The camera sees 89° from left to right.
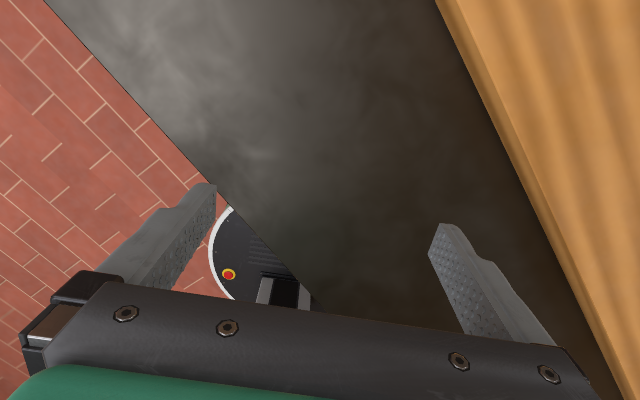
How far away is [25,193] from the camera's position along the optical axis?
52.70 inches

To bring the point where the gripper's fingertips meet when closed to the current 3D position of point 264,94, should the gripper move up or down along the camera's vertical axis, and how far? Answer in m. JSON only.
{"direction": "up", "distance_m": 0.123}

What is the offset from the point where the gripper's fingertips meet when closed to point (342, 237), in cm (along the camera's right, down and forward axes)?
(2.6, 3.8, 25.5)

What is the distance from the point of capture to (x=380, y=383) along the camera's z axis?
6.3 cm

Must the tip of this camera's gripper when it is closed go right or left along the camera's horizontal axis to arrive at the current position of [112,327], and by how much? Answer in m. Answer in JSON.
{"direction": "left", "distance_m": 0.044}

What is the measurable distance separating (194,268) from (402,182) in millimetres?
1339

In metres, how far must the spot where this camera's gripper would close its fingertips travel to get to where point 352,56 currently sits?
0.228

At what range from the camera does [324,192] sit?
0.393 m

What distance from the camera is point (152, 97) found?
0.347 m

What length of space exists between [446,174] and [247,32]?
265mm

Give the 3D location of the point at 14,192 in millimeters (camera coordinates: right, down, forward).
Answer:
(-1257, -31, 1337)

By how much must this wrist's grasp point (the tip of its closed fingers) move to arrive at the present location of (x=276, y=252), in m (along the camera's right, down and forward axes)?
(-0.061, 0.059, 0.266)

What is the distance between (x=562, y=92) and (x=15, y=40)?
5.067ft

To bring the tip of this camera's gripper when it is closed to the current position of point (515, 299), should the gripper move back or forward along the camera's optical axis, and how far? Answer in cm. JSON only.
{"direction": "back", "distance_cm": 4.9}

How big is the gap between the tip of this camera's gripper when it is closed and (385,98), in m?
0.226

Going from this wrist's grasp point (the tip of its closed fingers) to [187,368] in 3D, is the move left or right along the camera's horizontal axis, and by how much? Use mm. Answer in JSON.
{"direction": "left", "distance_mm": 27}

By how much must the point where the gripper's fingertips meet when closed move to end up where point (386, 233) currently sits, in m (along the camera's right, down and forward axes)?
(0.082, 0.032, 0.252)

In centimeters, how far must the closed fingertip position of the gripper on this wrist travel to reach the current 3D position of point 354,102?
21.9

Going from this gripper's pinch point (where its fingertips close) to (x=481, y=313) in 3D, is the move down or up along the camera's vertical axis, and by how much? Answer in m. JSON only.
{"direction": "down", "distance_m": 0.030}

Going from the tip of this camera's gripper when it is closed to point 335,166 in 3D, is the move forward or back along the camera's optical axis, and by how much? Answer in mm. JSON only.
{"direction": "forward", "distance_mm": 214}
